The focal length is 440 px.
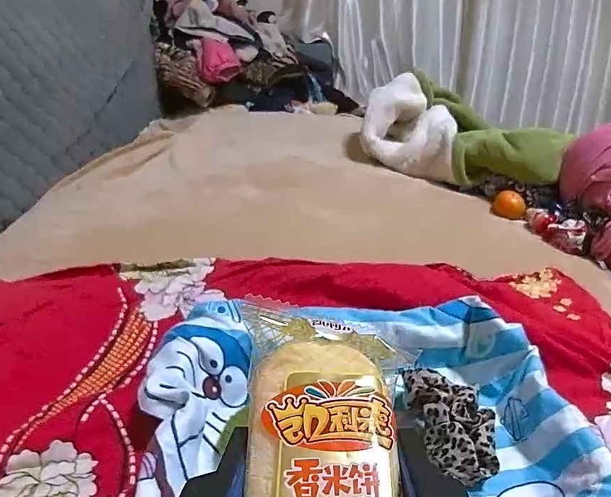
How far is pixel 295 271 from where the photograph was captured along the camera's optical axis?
1.592 ft

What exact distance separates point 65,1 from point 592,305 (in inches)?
52.18

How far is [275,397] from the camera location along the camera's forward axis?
0.108 metres

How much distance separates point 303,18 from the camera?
2.269m

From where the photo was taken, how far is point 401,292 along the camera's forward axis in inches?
17.43

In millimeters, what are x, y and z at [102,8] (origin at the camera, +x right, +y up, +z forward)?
(-626, 777, 1114)

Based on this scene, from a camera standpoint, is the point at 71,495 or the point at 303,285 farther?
the point at 303,285

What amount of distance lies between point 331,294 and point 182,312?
0.516ft

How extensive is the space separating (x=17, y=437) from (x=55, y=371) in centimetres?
8.8

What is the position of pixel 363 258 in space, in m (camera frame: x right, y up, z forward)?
(0.079, -0.012, 0.592)

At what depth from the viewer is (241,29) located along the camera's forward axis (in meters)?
1.738

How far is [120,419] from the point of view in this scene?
0.307 m

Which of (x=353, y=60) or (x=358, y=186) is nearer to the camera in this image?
(x=358, y=186)

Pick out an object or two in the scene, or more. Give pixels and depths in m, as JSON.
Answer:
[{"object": "leopard-print scrap", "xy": [452, 430], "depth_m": 0.280}, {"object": "bed", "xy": [265, 196], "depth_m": 0.774}, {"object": "blue cartoon cloth", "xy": [548, 408], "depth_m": 0.289}, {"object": "rice cracker packet", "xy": [325, 479], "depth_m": 0.089}]

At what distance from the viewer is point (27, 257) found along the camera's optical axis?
0.560 meters

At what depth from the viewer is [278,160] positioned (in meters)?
0.994

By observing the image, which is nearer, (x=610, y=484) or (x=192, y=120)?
(x=610, y=484)

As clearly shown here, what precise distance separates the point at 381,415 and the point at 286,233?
53.8 cm
